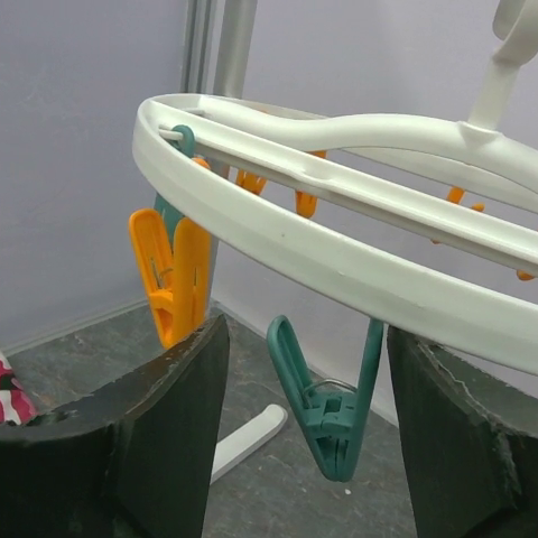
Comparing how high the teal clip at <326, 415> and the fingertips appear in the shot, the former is lower.
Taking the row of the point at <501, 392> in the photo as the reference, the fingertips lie above it.
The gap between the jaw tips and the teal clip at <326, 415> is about 3 centimeters.
